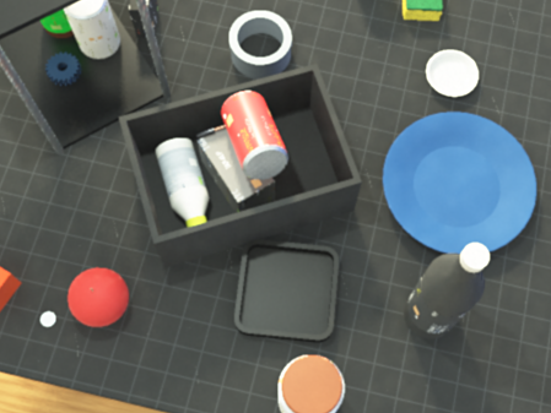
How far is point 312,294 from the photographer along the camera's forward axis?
118.2cm

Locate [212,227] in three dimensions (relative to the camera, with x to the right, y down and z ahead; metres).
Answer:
(-0.086, 0.029, 1.100)

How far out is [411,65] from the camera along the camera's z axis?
1320 mm

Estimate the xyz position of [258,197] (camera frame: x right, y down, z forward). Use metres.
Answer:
(-0.025, -0.013, 1.180)

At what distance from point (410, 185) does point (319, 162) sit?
0.484 ft

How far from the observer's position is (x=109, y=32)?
126.4 centimetres

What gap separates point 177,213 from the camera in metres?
1.23

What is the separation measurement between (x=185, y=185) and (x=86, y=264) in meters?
0.19

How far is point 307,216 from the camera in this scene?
1184mm

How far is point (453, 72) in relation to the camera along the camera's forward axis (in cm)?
131.0

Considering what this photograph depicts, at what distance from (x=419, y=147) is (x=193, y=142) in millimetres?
359

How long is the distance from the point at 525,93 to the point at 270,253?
0.51 metres

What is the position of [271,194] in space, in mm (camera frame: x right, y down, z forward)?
(-5, -18, 1201)

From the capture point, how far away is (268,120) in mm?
1119

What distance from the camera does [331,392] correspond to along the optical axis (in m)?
1.00

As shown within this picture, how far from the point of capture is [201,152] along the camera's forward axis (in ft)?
3.96
